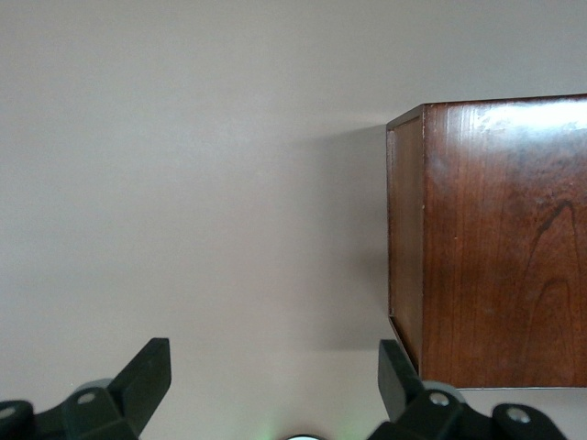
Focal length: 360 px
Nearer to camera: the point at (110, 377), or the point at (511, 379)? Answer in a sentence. Of the point at (110, 377) and the point at (511, 379), the one in front from the camera's view is the point at (511, 379).
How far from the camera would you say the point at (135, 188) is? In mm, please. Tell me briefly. The camera is separated from the point at (135, 188) by 634mm.
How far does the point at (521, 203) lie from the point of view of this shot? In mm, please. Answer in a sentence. Along the camera's viewing axis, the point at (521, 203) is 394mm out.
